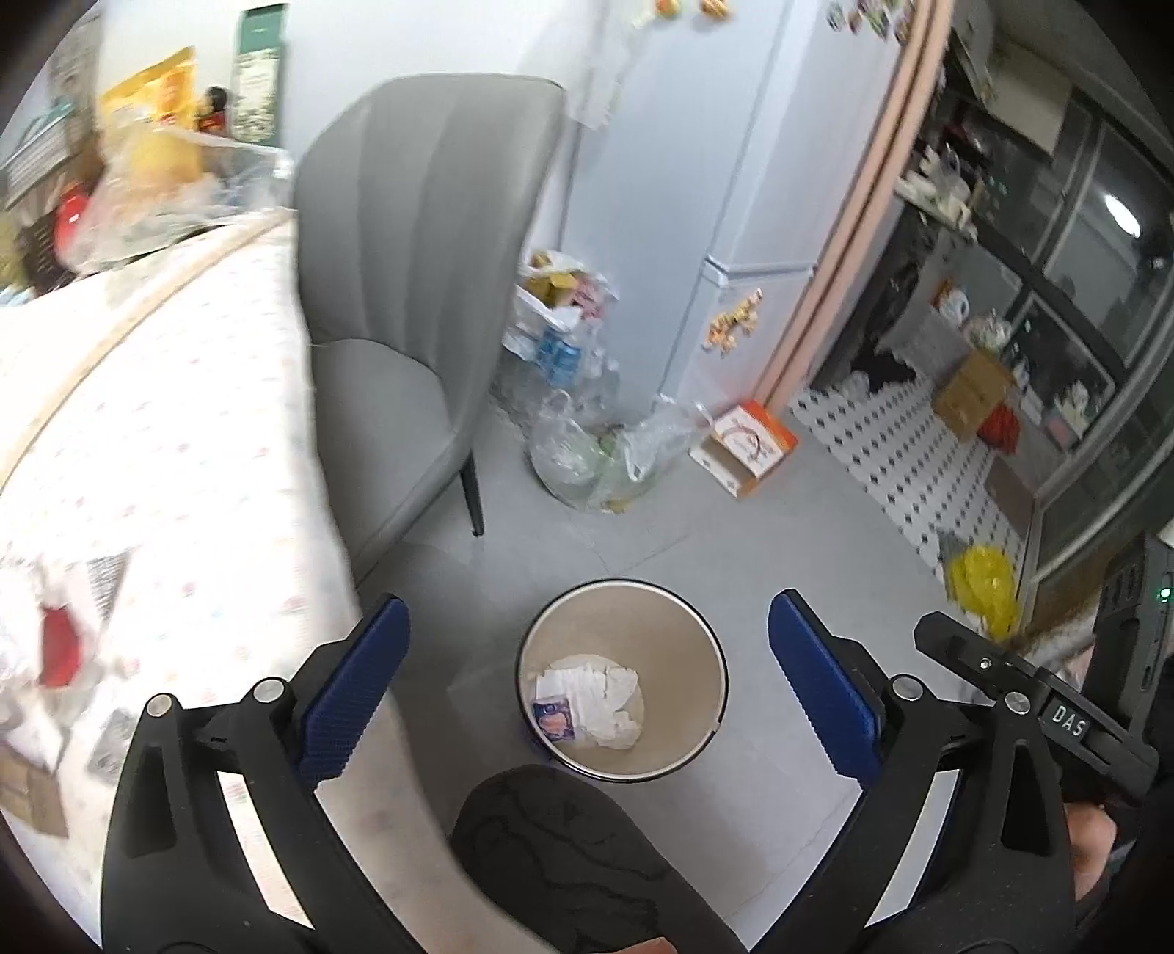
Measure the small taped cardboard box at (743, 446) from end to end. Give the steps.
True span ≈ 20.3 cm
Edges: (716, 421), (770, 471)
Span in pixels = √((770 − 716)² + (471 − 421)²) = 74 px
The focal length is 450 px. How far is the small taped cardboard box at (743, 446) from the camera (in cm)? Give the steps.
Depth = focal length × true span / span in pixels = 450 × 20.3 / 74 = 123.4 cm
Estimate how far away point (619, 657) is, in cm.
66.4
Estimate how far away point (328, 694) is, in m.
0.07
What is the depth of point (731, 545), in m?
1.11
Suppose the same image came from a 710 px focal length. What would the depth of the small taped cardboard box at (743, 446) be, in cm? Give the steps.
Depth = focal length × true span / span in pixels = 710 × 20.3 / 74 = 194.8 cm
